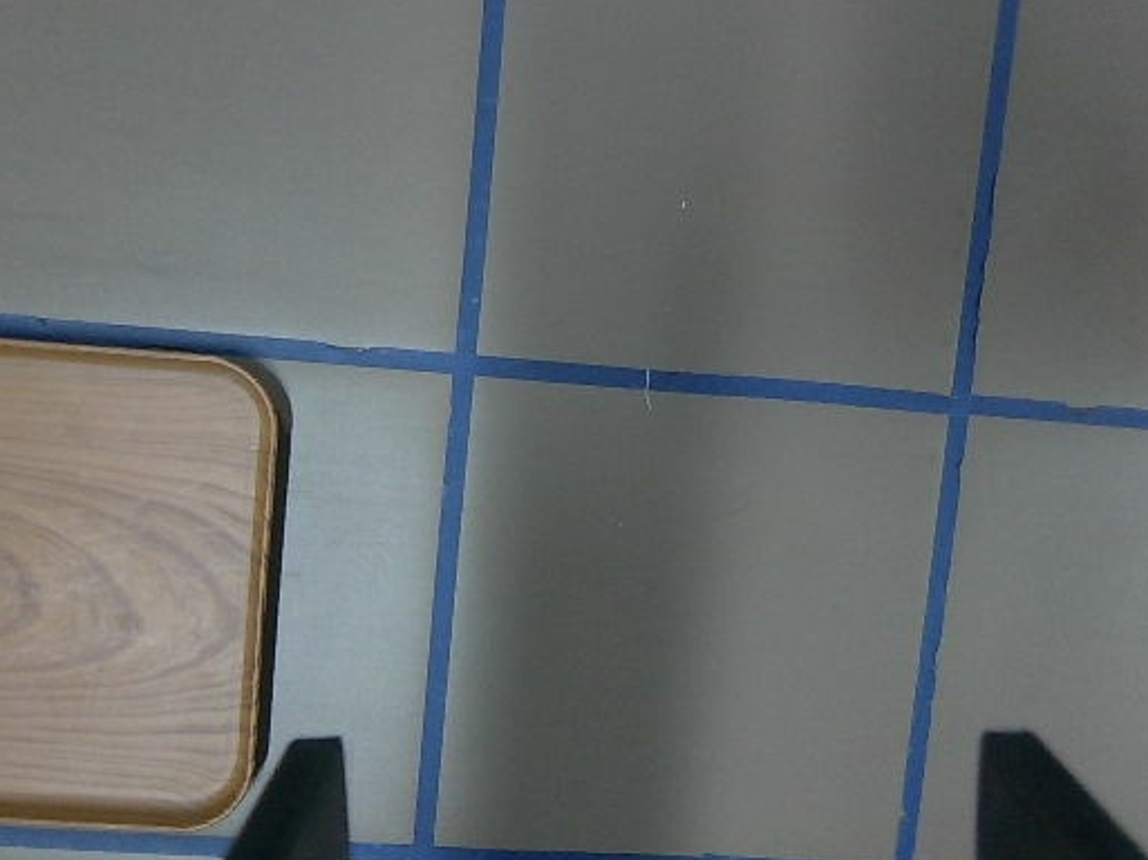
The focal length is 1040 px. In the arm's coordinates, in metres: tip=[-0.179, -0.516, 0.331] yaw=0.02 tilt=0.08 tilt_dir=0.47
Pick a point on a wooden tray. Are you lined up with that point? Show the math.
Wooden tray: at (63, 505)
Where the gripper would land: (549, 459)
Offset right in the picture ≈ -0.223 m
Offset up in the picture ≈ -0.016 m
Picture right, in the arm's axes = (cos(yaw), sin(yaw)) = (cos(0.02), sin(0.02)) = (1.000, 0.020)
Picture up, in the arm's axes = (-sin(yaw), cos(yaw)) = (-0.020, 1.000)
Move = offset right × picture right + offset up × picture up = -0.223 × (1.000, 0.020) + (-0.016) × (-0.020, 1.000) = (-0.223, -0.020) m
Target = tip + move = (-0.179, -0.516) + (-0.223, -0.020) = (-0.402, -0.536) m
Distance to move = √((-0.223)² + (-0.020)²) = 0.224 m
Lined up (within 0.02 m)? 0.224 ≥ 0.02, so no
